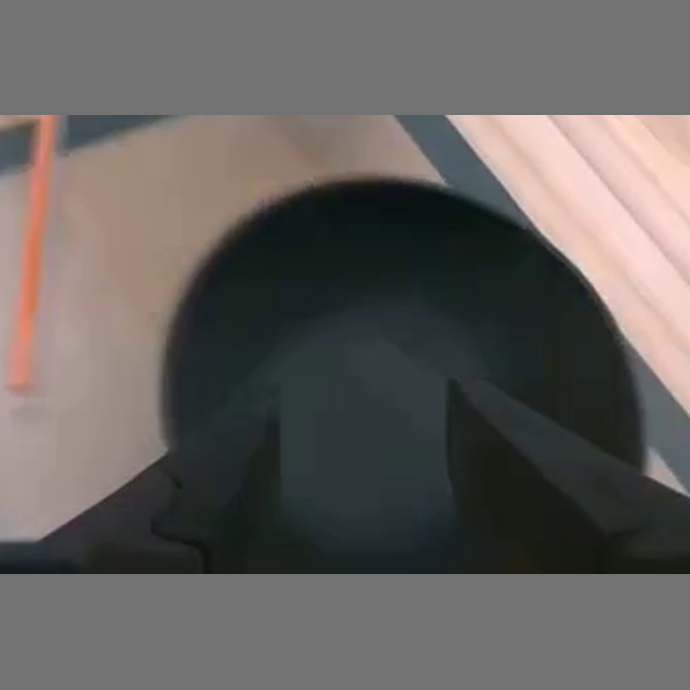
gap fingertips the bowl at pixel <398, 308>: 15.4 cm
